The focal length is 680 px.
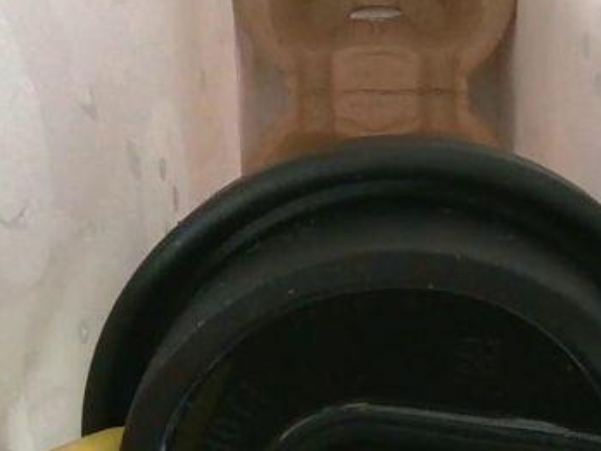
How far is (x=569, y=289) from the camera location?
7.2 cm

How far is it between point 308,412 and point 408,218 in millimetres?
25

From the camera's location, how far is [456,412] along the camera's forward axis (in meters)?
0.078

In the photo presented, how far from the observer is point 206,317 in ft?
0.252

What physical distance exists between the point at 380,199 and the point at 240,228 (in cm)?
1.8

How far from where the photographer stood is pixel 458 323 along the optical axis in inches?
2.97

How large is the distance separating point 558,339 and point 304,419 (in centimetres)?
3.0

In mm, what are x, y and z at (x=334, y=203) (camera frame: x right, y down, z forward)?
(4, -3, 85)

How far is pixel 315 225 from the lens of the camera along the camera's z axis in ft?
0.272

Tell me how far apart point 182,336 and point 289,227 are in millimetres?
18

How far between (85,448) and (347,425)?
3.4 cm

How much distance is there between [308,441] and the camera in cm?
7.9

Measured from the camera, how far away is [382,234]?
0.077 metres

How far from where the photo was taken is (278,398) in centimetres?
8.0

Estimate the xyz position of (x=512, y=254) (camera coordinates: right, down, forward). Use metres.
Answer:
(0.024, 0.003, 0.074)

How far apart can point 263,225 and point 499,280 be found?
0.031m

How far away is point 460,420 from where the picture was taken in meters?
0.077

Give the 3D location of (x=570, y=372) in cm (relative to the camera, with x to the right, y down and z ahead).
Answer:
(3.1, 1.7, 7.4)
